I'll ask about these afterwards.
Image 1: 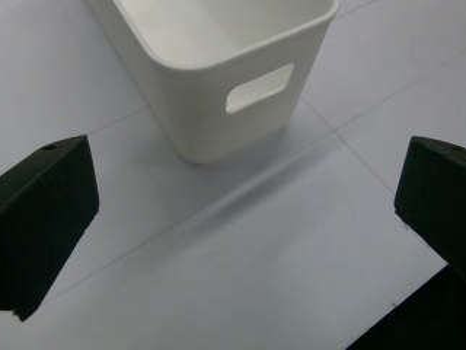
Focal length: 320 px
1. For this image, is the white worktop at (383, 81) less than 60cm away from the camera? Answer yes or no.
Yes.
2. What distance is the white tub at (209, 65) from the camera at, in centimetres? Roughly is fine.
13cm.
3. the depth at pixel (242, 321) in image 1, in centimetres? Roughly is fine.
17cm.
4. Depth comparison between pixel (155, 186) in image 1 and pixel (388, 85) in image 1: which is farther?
Pixel (388, 85) in image 1.
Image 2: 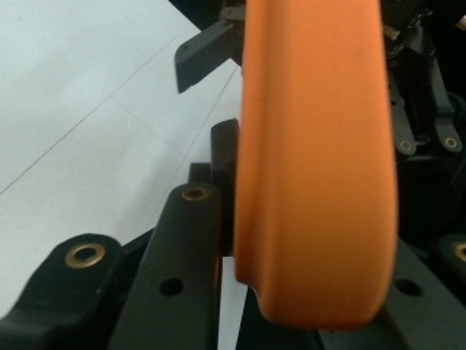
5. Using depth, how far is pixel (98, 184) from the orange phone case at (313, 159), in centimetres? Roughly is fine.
22cm.
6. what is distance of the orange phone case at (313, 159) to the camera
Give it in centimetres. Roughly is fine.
5cm.
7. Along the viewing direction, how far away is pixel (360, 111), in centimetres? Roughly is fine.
5cm.
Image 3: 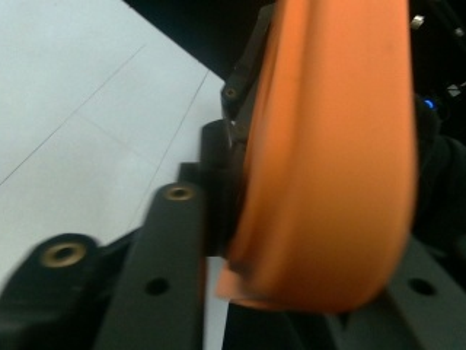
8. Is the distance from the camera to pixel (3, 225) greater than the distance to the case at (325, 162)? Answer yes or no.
Yes.
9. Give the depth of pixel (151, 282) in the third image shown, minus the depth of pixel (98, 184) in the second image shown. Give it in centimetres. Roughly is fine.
-18cm.
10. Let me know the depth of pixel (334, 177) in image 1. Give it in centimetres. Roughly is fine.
21cm.
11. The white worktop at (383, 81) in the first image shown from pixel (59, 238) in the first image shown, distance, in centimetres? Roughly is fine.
26cm.
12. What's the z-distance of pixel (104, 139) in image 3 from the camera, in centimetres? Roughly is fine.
29cm.
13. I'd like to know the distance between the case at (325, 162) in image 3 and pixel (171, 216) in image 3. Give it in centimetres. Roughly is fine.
4cm.
